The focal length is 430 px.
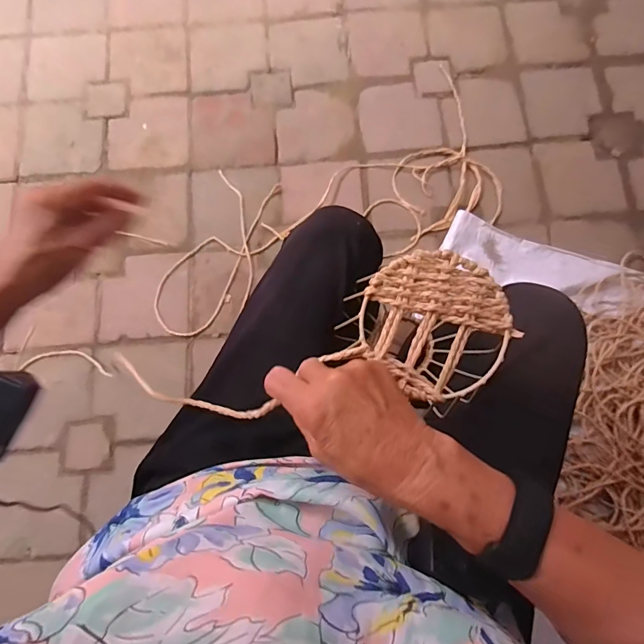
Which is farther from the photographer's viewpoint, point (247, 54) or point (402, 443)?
point (247, 54)

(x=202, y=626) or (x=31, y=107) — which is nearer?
(x=202, y=626)

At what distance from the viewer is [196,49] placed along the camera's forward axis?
1.097m

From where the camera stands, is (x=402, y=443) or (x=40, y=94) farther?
(x=40, y=94)

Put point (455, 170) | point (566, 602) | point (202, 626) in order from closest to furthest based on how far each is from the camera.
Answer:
1. point (202, 626)
2. point (566, 602)
3. point (455, 170)

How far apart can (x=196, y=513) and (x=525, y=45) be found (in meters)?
1.320

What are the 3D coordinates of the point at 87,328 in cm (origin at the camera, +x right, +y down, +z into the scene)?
(-54.7, 1.5, 100.4)

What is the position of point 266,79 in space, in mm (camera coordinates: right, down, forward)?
(-139, -608, 1080)

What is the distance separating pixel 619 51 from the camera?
1.101 metres

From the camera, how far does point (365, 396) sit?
0.283m

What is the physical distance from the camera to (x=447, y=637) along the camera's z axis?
0.232 meters

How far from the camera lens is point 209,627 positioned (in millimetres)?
205

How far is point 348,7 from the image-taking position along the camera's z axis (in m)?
1.123

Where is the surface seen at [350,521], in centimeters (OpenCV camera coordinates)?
(2.0, 14.4, 31.0)

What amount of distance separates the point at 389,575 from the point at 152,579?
0.137 m

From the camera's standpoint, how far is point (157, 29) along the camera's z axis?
1111 millimetres

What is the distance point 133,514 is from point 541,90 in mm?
1253

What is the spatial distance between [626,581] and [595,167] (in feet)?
3.483

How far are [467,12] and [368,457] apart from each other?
51.08 inches

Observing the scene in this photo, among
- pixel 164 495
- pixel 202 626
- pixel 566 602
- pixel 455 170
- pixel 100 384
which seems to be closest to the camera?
pixel 202 626

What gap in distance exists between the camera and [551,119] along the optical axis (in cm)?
105.7

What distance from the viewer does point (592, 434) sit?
2.812ft

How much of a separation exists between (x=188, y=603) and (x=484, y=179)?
1.027m
